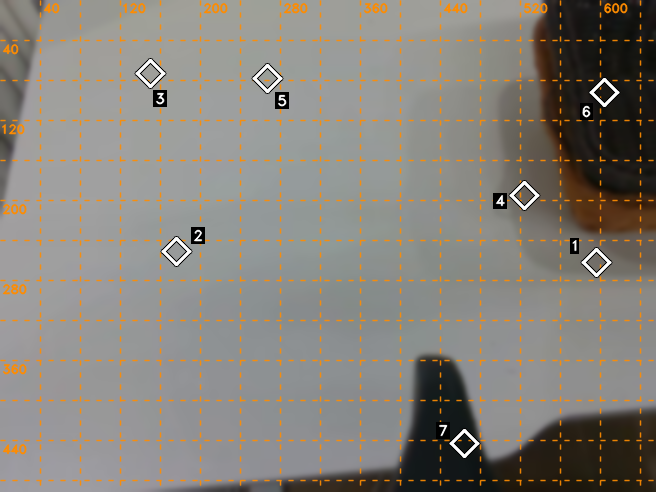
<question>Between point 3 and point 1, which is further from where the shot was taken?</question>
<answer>point 3</answer>
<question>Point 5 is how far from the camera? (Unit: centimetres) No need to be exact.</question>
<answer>62</answer>
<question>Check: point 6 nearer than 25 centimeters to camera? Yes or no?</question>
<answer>No</answer>
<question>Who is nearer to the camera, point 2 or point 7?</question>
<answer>point 7</answer>
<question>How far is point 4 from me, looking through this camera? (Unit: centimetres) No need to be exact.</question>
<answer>54</answer>
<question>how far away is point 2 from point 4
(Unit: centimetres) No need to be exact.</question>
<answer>30</answer>
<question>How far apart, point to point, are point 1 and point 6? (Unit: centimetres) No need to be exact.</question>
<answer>14</answer>
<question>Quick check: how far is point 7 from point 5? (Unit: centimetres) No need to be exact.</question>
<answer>57</answer>
